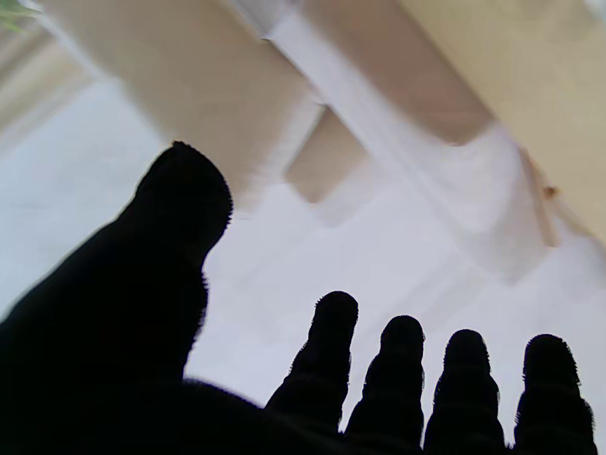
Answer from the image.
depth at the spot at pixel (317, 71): 18.9 inches
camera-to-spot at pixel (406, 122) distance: 18.8 inches
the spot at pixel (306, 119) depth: 20.0 inches
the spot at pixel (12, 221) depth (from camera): 23.4 inches
